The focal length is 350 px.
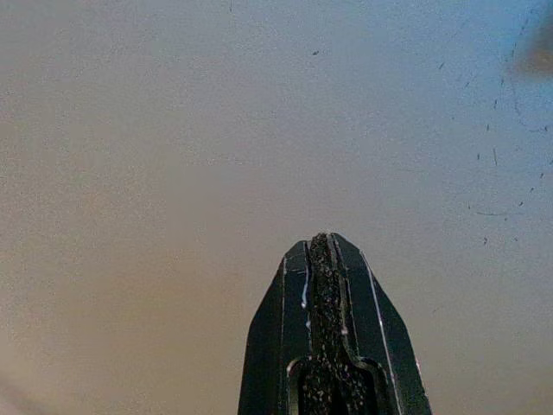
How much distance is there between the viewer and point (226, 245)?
267 mm

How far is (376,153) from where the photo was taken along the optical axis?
0.649ft

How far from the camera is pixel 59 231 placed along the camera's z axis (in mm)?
292

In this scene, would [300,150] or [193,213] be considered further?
[193,213]

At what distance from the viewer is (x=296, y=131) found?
0.199 m

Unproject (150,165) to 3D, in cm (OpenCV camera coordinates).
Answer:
(-8.4, -3.0, 23.2)

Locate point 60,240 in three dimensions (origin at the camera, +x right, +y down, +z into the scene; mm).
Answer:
(-185, 24, 299)

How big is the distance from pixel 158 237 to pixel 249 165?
10.5 cm

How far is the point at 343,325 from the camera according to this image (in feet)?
0.235

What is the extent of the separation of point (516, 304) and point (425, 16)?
8.21 inches

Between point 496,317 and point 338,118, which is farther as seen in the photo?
point 496,317

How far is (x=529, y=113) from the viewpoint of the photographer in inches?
6.70

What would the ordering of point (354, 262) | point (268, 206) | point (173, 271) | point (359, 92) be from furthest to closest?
point (173, 271)
point (268, 206)
point (359, 92)
point (354, 262)

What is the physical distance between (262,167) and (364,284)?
5.82 inches

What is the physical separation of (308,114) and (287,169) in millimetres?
38

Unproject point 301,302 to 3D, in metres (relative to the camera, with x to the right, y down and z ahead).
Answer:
(0.005, 0.020, 0.078)

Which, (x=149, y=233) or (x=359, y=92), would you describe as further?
(x=149, y=233)

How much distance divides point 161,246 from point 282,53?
0.584 feet

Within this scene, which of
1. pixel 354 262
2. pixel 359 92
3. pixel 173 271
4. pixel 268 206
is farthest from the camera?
pixel 173 271

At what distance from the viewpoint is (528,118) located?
172 mm

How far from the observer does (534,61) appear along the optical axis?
6.19 inches

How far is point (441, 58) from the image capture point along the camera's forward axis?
163 millimetres

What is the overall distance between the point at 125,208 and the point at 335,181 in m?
0.156
